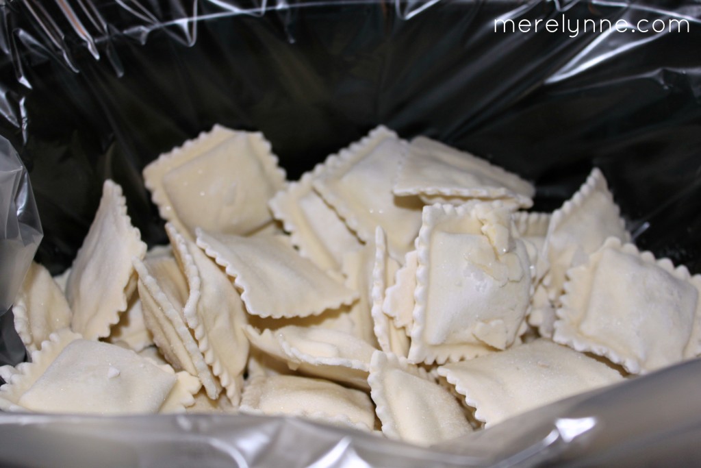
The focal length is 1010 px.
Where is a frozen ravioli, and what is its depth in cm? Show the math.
Pixel: (525, 378)
Endpoints: (455, 386), (616, 371)
Size in pixels = sqrt((616 - 455)^2 + (386 - 371)^2) = 162 px
True size: about 5.5 cm
Distance = focal length * true size / size in pixels = 1010 * 5.5 / 162 = 34.3 cm
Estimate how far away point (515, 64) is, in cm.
38.7
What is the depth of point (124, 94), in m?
0.375
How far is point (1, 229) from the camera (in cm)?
32.5
